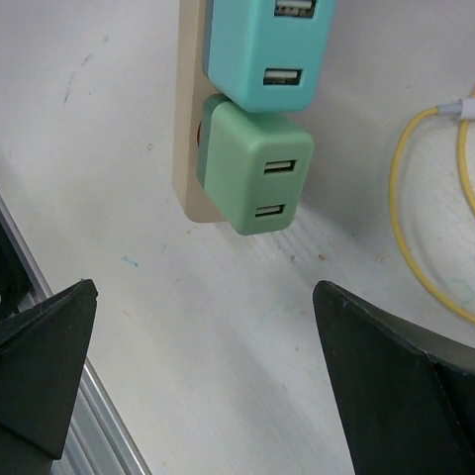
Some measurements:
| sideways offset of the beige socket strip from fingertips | left 0.4 cm |
